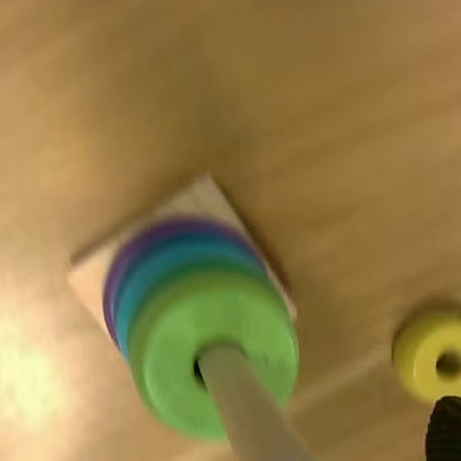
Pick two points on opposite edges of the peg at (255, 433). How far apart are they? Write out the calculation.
Actual size ~ 1.3 cm
Endpoints: (231, 444), (284, 421)
Size in the image = sqrt((284 - 231)**2 + (444 - 421)**2) = 58 px
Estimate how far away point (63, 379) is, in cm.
28.3
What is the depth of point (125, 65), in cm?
26.4
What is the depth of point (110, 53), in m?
0.262
